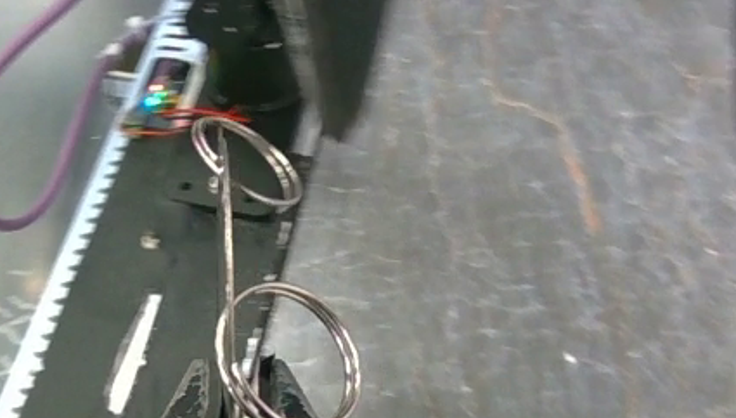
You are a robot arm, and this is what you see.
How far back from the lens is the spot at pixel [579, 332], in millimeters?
418 mm
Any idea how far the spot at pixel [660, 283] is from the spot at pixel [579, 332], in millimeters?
56 mm
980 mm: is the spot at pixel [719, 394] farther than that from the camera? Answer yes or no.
no
